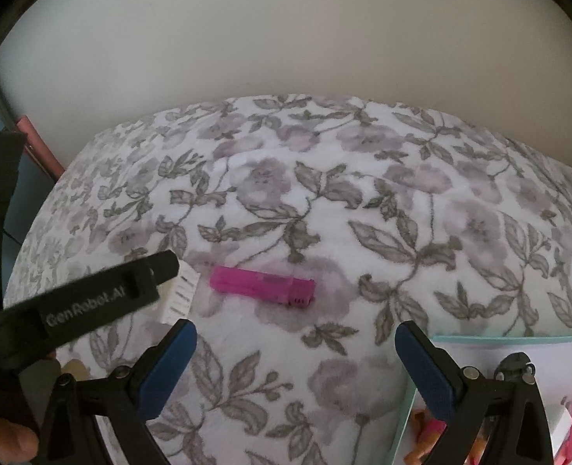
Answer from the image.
Between the point at [370, 437] and the white clip at pixel [180, 294], what's closest to the camera?
the point at [370, 437]
Order the point at [361, 352] and the point at [157, 356] by distance to the camera: which is closest?
the point at [157, 356]
How far is the point at [405, 241] from where the picture was taken? Round it. Don't use digits.
eighteen centimetres
Tell me the distance between the camera and the point at [190, 157]. Round it. Don't use digits.
thirty centimetres
If I'm looking through this camera, how far away is the point at [354, 264]? Round it. Don't use digits.
eighteen centimetres
Let me know the depth of the point at [204, 319]. Round it. Don't use digits.
eighteen centimetres
